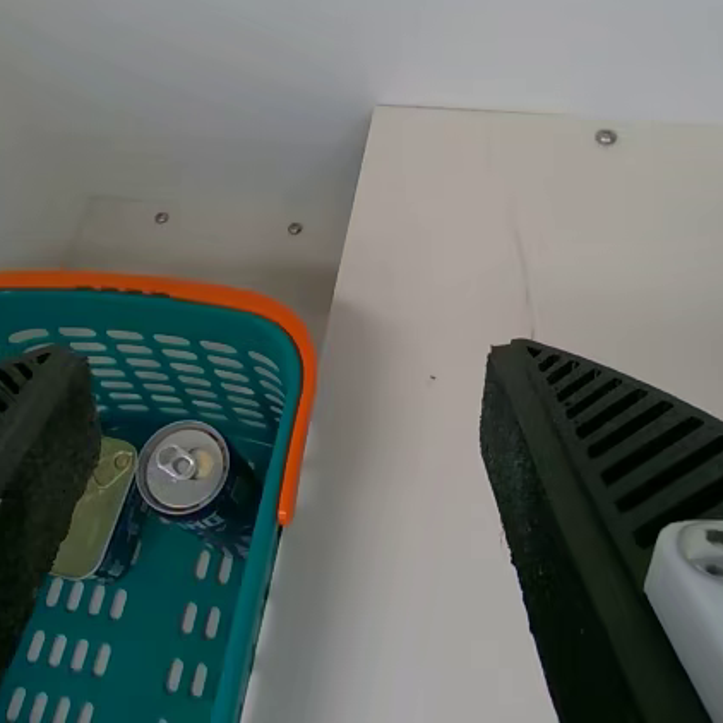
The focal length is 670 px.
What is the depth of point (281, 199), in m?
0.64
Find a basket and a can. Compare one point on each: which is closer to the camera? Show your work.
Basket: pixel (153, 646), depth ≈ 47.7 cm
Can: pixel (199, 483), depth ≈ 37.4 cm
Depths: 37.4 < 47.7
Closer to the camera: can
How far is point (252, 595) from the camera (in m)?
0.30
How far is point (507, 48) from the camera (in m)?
0.45
